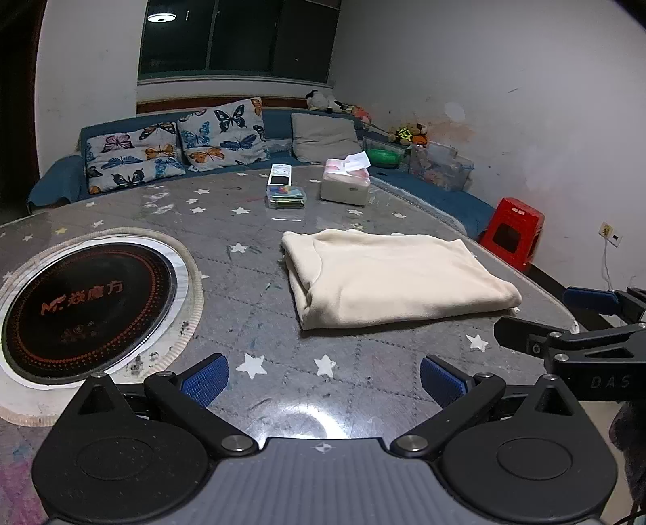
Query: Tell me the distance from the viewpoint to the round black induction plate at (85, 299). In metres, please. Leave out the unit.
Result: 0.251
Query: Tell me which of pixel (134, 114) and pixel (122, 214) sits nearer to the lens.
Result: pixel (122, 214)
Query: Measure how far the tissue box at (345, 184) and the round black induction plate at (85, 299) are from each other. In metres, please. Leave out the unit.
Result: 0.446
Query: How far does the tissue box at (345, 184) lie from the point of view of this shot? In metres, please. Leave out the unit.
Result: 0.518
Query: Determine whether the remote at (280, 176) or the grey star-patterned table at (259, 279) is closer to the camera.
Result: grey star-patterned table
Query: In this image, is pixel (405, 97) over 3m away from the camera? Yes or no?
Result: No.
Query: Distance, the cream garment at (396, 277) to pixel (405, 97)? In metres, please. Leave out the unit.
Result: 2.528
